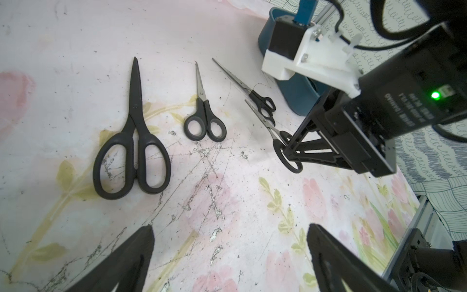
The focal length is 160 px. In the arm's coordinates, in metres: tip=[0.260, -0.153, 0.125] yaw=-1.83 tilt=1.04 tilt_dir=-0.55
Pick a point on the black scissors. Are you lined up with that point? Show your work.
Black scissors: pixel (122, 138)
Where the gripper would land if lowered vertically: (187, 237)
Error right in the picture ≈ -0.085 m
Error up in the picture ≈ 0.088 m
Picture right, in the arm's axes = (cos(yaw), sin(yaw)) = (cos(-1.83), sin(-1.83)) = (-0.256, -0.967)
Picture up, in the arm's axes = (-sin(yaw), cos(yaw)) = (0.967, -0.256)
Move = error right · picture right + error up · picture up = -0.085 · (-0.256, -0.967) + 0.088 · (0.967, -0.256) = (0.107, 0.060) m
Target = tip + move = (0.260, -0.153) + (0.107, 0.060) = (0.367, -0.093) m
Distance to move = √(0.107² + 0.060²) = 0.123 m
Lined up (within 0.02 m)? 0.123 ≥ 0.02, so no
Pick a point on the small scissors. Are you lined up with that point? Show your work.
Small scissors: pixel (203, 116)
Where the gripper would land if lowered vertically: (187, 237)
Error right in the picture ≈ 0.001 m
Error up in the picture ≈ 0.144 m
Picture right, in the arm's axes = (cos(yaw), sin(yaw)) = (cos(-1.83), sin(-1.83)) = (-0.256, -0.967)
Picture up, in the arm's axes = (-sin(yaw), cos(yaw)) = (0.967, -0.256)
Move = error right · picture right + error up · picture up = 0.001 · (-0.256, -0.967) + 0.144 · (0.967, -0.256) = (0.139, -0.038) m
Target = tip + move = (0.260, -0.153) + (0.139, -0.038) = (0.399, -0.191) m
Distance to move = √(0.139² + (-0.038)²) = 0.144 m
Lined up (within 0.02 m)? 0.144 ≥ 0.02, so no
